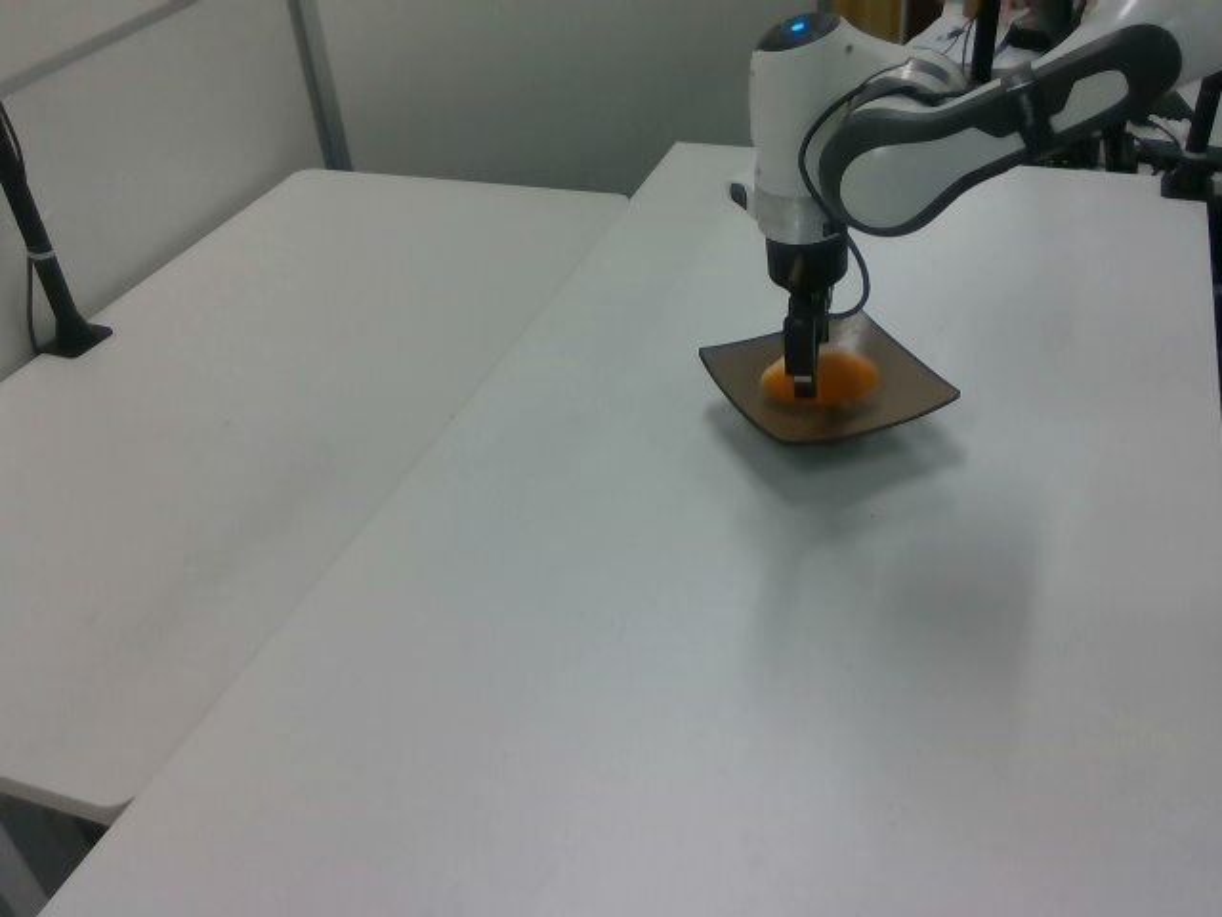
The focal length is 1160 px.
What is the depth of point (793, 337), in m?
1.078
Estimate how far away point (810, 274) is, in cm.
106.5
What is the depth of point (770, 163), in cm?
100.4
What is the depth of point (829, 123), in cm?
96.5
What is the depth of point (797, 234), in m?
1.031
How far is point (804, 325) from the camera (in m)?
1.066
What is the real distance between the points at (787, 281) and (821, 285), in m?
0.032
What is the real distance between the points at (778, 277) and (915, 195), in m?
0.220
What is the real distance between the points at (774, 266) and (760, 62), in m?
0.198
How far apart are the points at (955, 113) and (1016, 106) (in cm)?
4.2
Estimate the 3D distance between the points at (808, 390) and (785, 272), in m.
0.125
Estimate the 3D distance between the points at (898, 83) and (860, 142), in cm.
8.1
